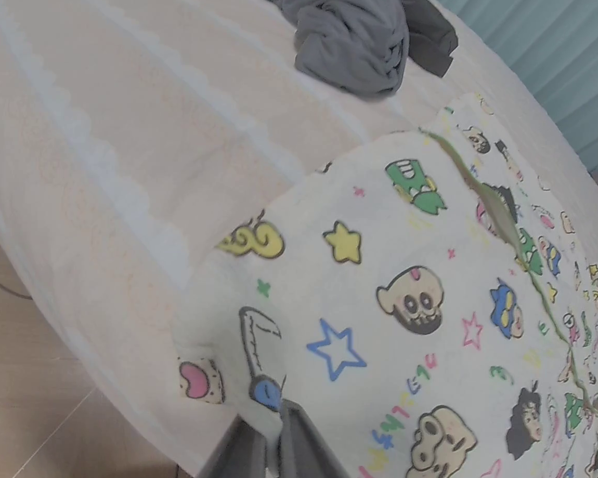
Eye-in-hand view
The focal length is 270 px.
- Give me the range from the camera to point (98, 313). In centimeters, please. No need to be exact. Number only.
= 9
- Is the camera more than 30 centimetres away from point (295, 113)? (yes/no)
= No
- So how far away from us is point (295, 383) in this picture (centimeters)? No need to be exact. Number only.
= 9
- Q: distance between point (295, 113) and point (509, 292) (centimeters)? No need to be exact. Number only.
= 20
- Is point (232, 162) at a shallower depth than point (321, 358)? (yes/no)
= No
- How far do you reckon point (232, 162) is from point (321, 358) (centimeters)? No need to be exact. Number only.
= 10
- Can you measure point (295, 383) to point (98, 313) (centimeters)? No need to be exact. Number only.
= 9
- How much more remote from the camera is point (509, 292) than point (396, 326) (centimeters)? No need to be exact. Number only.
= 5
